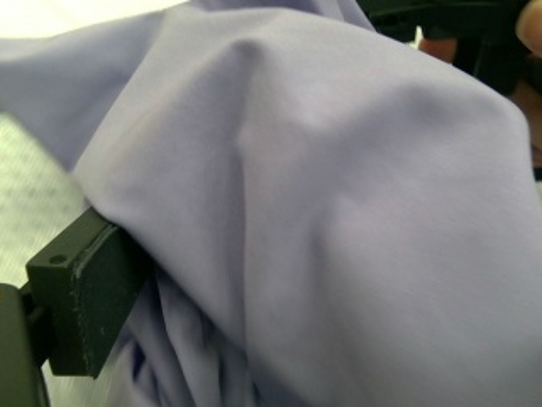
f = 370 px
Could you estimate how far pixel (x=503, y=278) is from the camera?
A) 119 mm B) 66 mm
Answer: B
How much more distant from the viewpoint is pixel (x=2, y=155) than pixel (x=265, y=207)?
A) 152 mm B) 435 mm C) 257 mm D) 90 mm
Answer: D
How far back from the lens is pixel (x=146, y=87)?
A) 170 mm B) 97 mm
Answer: B
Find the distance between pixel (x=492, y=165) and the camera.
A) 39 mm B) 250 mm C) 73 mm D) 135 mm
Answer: C
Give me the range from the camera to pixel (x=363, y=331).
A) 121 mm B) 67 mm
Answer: B
